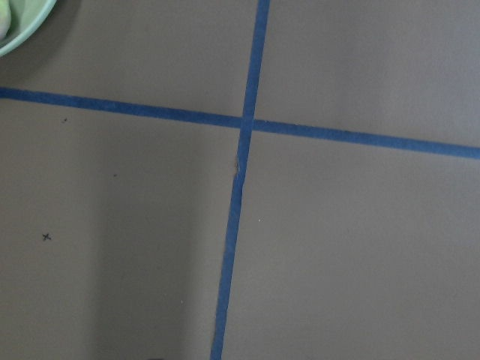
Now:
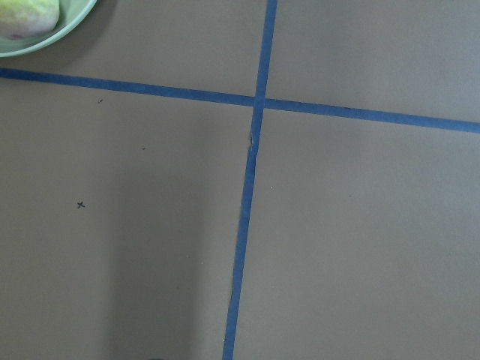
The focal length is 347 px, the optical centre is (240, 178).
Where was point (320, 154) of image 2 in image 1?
[315, 184]
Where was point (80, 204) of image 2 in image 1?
[46, 236]
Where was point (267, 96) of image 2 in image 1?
[256, 116]
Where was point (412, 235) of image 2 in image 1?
[415, 274]
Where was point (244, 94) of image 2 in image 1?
[229, 113]
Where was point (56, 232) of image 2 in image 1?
[21, 267]
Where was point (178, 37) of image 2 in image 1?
[153, 45]
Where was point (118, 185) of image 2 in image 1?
[88, 216]
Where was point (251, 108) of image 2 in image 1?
[238, 130]
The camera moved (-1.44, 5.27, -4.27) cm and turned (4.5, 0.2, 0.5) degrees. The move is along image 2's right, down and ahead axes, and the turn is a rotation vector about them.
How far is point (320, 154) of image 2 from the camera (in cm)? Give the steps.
Match in image 1: (315, 184)
Lens distortion: small
With the camera's turn undone = (315, 184) rotated by (-4.5, -0.2, -0.5) degrees = (314, 211)
Disparity in y = 211 - 154 = 57 px
Pixels from centre = 211 - 178 = 33 px
Depth = (focal length * move down - pixels from centre * move ahead) / disparity = (347 * 5.27 - 33 * (-4.27)) / 57 = (1828.69 - (-140.91)) / 57 = 1969.6 / 57 = 34.6 cm
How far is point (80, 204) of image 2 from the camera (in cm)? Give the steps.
Match in image 1: (46, 236)
Lens distortion: small
With the camera's turn undone = (46, 236) rotated by (-4.5, -0.2, -0.5) degrees = (42, 266)
Disparity in y = 266 - 204 = 62 px
Pixels from centre = 266 - 178 = 88 px
Depth = (focal length * move down - pixels from centre * move ahead) / disparity = (347 * 5.27 - 88 * (-4.27)) / 62 = (1828.69 - (-375.76)) / 62 = 2204.45 / 62 = 35.6 cm
